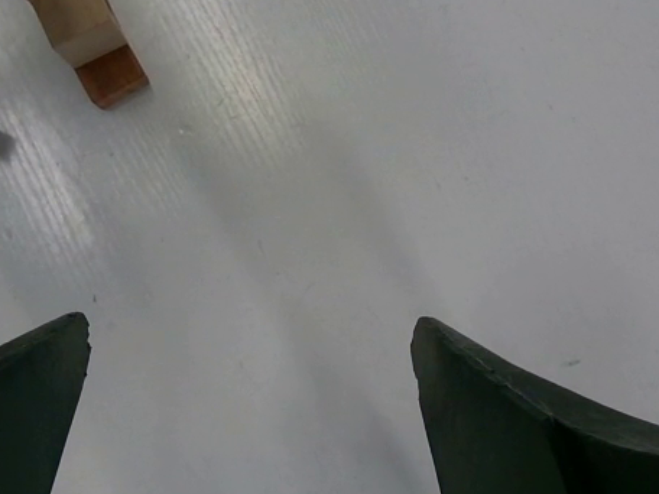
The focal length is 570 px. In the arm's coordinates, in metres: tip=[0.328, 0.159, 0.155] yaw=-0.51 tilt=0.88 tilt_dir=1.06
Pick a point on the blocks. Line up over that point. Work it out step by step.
Blocks: at (77, 9)
Spot straight below the gripper: (260, 295)
Error right in the image ≈ -0.079 m
Error up in the image ≈ 0.127 m
Image right, in the arm's axes = (cos(yaw), sin(yaw)) = (cos(-0.51), sin(-0.51)) = (0.873, -0.488)
Image up, in the arm's axes = (-sin(yaw), cos(yaw)) = (0.488, 0.873)
Move = error right · image right + error up · image up = -0.079 · (0.873, -0.488) + 0.127 · (0.488, 0.873) = (-0.007, 0.149) m
New position = tip + move = (0.328, 0.159) + (-0.007, 0.149) = (0.321, 0.308) m
Distance to move = √((-0.007)² + 0.149²) = 0.149 m
Already lined up (within 0.02 m)? 0.149 ≥ 0.02, so no
